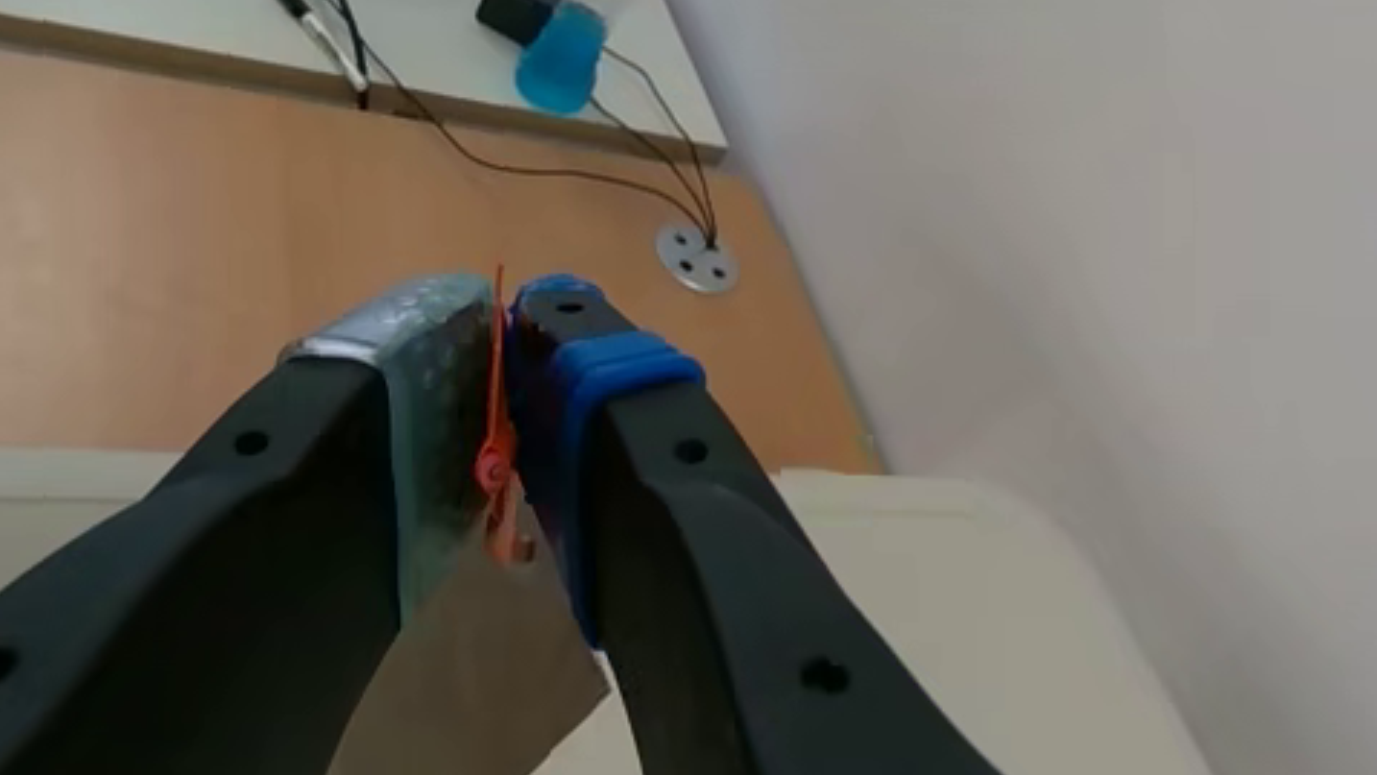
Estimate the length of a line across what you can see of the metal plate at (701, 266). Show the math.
Physical size ≈ 7.0 cm
Opposite edges: (658, 240), (735, 279)
Size in pixels = √((735 − 658)² + (279 − 240)²) = 86 px
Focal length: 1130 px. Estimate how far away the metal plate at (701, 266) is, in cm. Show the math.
Depth = focal length × physical size / size in pixels = 1130 × 7.0 / 86 = 92.0 cm
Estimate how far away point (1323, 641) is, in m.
0.562
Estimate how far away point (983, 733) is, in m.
0.431
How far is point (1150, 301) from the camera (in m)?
0.662
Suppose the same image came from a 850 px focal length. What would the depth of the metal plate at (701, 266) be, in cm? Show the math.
Depth = focal length × physical size / size in pixels = 850 × 7.0 / 86 = 69.2 cm
